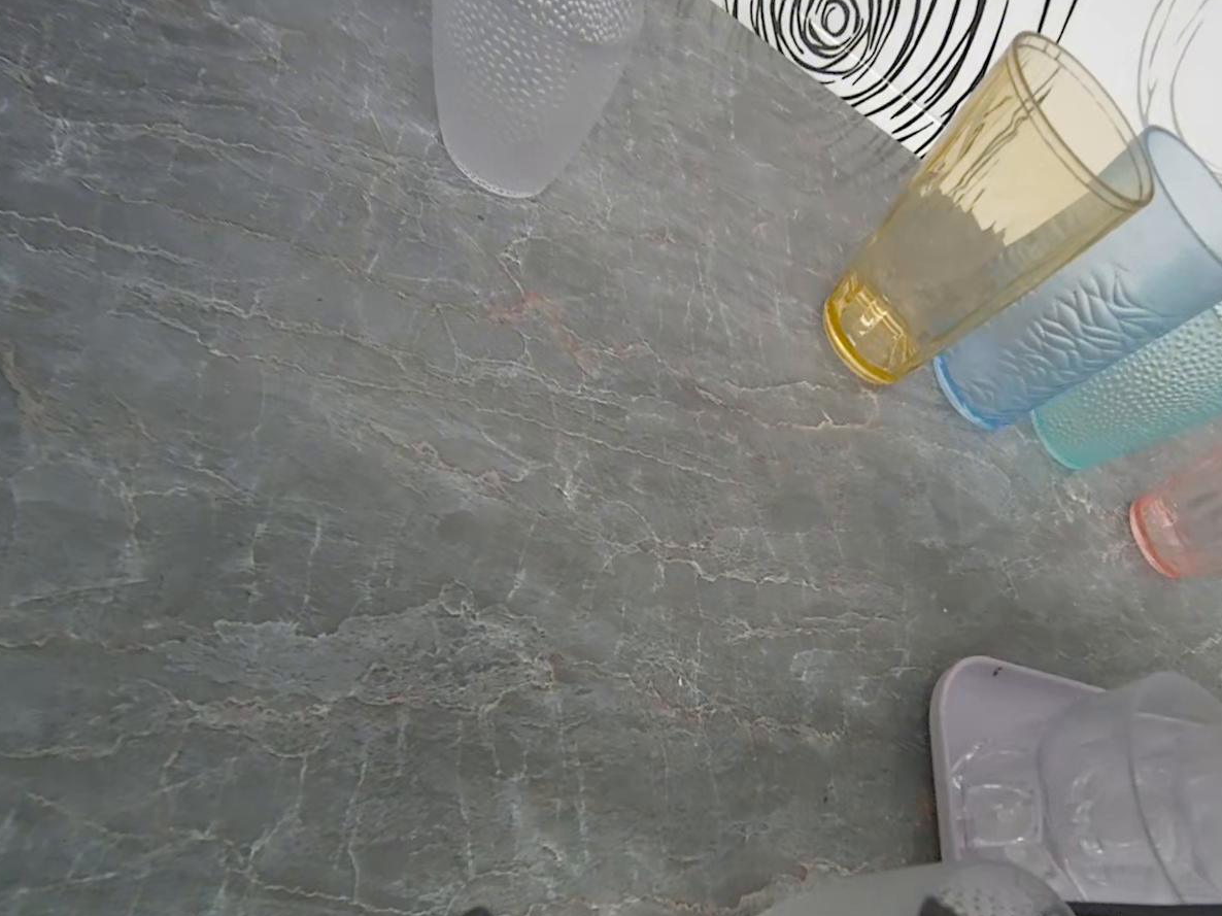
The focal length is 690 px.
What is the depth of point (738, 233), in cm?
37.3
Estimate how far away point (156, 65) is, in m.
0.25
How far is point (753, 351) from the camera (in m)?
0.34
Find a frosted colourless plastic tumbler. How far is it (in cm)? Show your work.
Position in the image: (543, 78)
Edge pixels: (433, 55), (626, 55)
Apparent size = 626 - 433 = 193 px
Actual size ~ 7.3 cm
Depth = focal length * actual size / apparent size = 690 * 7.3 / 193 = 26.1 cm
